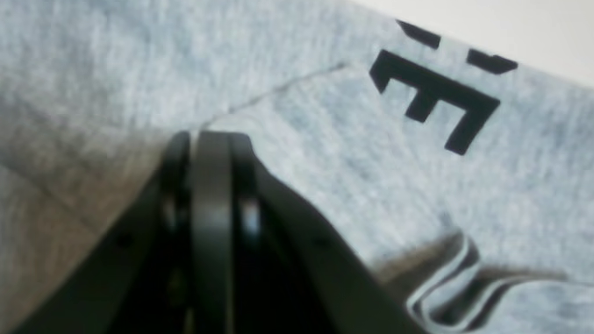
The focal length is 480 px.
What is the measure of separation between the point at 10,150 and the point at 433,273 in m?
0.14

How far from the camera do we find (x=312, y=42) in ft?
0.50

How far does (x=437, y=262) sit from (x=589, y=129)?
58 mm

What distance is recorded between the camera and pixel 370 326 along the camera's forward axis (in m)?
0.07

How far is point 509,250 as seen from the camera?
5.92 inches

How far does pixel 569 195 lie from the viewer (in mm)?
153

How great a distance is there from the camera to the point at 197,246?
89 mm

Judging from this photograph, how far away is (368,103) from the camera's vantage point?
150mm

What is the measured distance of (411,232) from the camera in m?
0.14

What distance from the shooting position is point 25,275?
0.14m

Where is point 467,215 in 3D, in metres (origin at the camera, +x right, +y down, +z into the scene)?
(0.049, 0.015, 0.151)

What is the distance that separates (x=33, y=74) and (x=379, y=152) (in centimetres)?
11.3

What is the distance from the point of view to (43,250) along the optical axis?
0.476ft

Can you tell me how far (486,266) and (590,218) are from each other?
3.3cm

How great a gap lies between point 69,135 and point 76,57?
26 millimetres

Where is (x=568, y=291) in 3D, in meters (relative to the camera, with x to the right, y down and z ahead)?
(0.074, 0.035, 0.143)

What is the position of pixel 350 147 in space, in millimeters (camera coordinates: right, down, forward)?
(15, -5, 147)

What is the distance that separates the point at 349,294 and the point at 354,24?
0.10m
